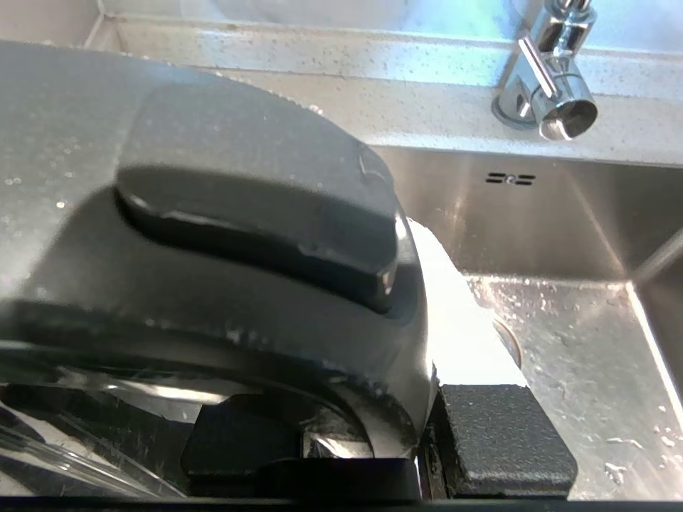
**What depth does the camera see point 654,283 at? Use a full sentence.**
Point 654,283 is at a depth of 60.5 cm.

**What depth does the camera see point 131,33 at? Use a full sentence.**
Point 131,33 is at a depth of 46.5 cm.

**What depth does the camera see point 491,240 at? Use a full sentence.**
Point 491,240 is at a depth of 56.4 cm.

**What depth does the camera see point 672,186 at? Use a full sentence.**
Point 672,186 is at a depth of 49.5 cm.

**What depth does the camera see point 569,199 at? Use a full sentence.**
Point 569,199 is at a depth of 50.9 cm.

